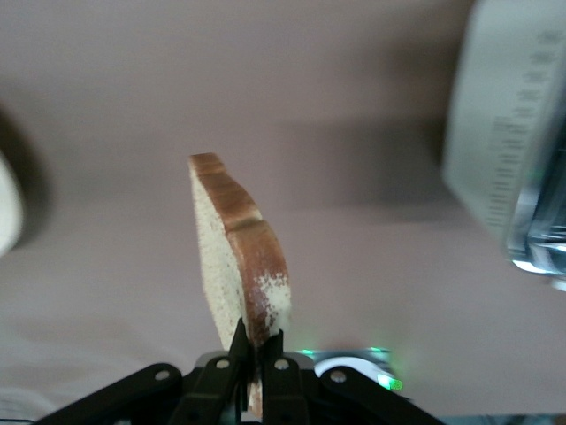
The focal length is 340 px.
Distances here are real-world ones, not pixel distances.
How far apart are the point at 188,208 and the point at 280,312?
1.255 ft

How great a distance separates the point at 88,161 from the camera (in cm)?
45.2

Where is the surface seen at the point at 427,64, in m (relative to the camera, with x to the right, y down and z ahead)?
(0.162, -0.171, 0.387)

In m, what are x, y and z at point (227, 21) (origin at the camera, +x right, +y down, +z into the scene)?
(-0.062, -0.206, 0.364)

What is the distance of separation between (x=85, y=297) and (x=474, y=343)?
72.5 cm

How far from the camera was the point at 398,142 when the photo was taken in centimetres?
43.8

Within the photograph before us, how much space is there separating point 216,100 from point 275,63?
83mm

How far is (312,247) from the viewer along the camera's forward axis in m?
0.53

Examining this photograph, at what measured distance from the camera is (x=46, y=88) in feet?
1.32

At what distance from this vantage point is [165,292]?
583mm

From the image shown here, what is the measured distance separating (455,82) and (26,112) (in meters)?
0.52

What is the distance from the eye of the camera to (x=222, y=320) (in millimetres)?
182

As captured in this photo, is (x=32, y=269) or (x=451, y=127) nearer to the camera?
(x=451, y=127)

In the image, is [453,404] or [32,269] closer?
[32,269]

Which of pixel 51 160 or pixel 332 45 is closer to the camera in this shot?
pixel 332 45

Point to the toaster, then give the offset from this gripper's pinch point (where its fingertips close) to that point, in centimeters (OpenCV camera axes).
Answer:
(513,150), offset (21.0, -11.5, 13.2)

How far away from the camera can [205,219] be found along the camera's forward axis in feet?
0.56

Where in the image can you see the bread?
(240, 257)

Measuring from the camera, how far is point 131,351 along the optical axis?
67.4cm
